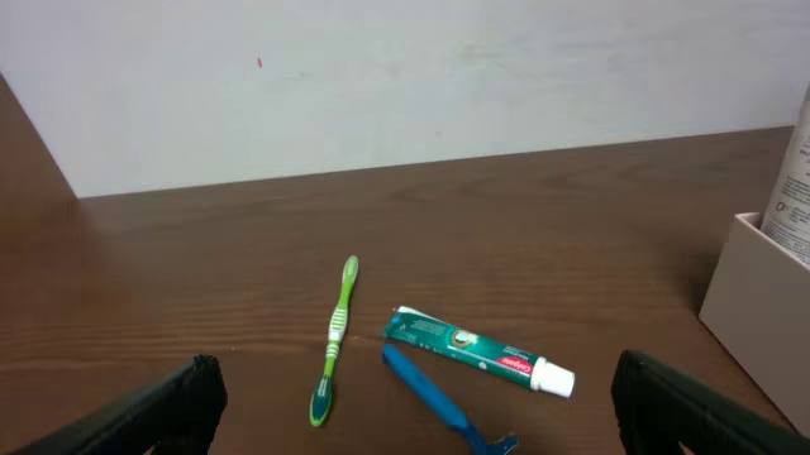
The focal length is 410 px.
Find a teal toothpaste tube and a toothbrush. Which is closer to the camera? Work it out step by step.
Teal toothpaste tube: pixel (414, 327), depth ≈ 31.6 cm
Toothbrush: pixel (322, 396), depth ≈ 27.4 cm
Comparison: 27.4 < 31.6
Closer to the camera: toothbrush
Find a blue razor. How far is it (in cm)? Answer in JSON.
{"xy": [406, 370], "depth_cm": 28.1}
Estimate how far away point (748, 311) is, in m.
0.250
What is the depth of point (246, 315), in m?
0.367
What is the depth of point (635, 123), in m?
0.578
